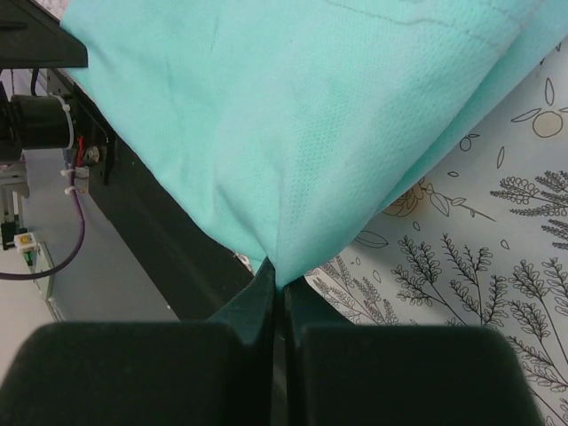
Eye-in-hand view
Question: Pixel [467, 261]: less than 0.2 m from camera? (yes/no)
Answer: Yes.

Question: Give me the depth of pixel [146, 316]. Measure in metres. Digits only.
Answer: 0.406

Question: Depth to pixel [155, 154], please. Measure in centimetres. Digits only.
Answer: 18.8

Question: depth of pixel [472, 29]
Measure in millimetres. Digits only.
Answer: 100

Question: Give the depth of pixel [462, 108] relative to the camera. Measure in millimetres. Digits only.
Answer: 116

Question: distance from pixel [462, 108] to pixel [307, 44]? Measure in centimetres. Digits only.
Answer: 6.3

